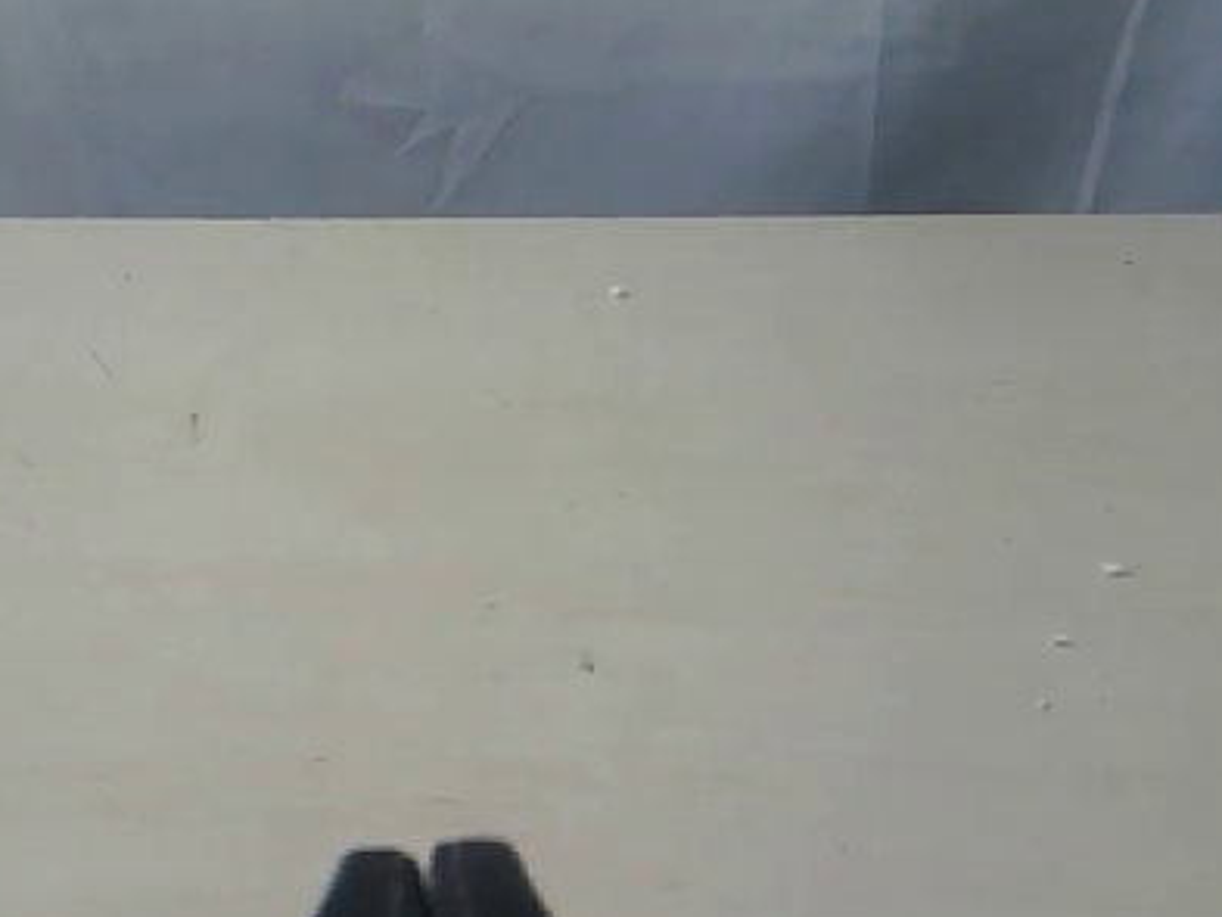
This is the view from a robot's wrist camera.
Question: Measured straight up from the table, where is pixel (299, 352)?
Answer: It's 0.0 centimeters up.

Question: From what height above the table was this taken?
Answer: It's 26.6 centimeters up.

